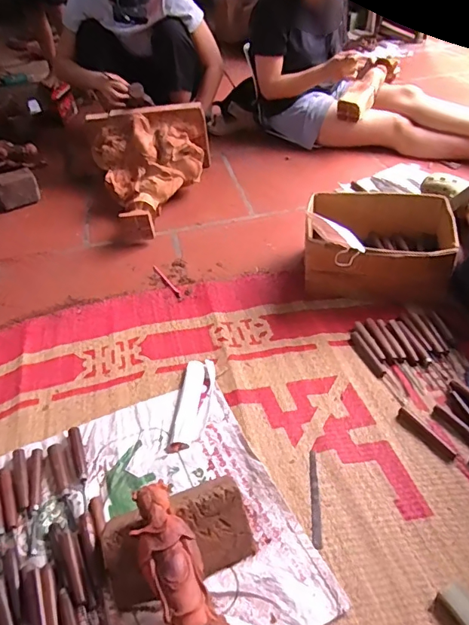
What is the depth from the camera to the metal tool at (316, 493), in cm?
76.4
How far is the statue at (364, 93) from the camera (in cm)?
168.9
